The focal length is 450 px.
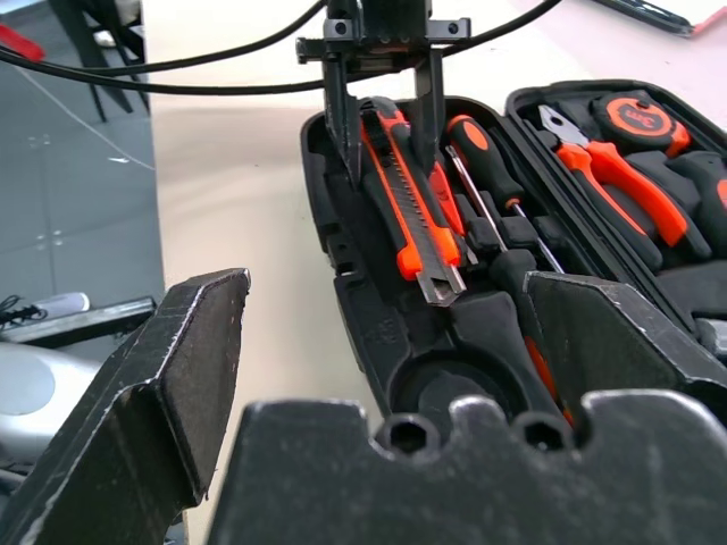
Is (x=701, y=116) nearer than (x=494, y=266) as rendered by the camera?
No

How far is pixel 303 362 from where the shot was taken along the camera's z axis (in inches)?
8.44

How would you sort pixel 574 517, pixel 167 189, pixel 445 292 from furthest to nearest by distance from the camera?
1. pixel 167 189
2. pixel 445 292
3. pixel 574 517

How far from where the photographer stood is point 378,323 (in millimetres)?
202

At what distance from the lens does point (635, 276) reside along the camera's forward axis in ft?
0.73

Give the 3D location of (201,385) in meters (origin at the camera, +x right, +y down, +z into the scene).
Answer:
(-0.025, 0.018, 0.070)

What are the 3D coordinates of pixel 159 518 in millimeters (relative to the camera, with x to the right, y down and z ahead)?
(-28, 35, 63)

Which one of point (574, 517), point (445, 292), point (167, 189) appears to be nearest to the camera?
point (574, 517)

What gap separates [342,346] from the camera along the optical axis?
220 millimetres

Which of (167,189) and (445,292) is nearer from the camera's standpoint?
(445,292)

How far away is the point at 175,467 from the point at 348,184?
218 millimetres

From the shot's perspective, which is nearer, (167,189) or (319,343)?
(319,343)

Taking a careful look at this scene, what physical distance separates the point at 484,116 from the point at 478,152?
4.1 centimetres

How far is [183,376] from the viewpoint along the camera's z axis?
0.210 feet

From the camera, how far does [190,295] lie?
0.07m

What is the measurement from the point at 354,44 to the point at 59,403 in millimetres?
331

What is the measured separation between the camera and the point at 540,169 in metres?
0.27

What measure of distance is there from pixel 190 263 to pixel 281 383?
88 mm

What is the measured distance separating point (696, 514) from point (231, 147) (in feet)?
1.02

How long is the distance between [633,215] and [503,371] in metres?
0.14

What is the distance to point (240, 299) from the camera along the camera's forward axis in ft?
0.33

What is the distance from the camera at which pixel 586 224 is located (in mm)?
247

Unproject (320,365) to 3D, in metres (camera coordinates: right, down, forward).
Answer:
(-0.018, 0.045, 0.214)
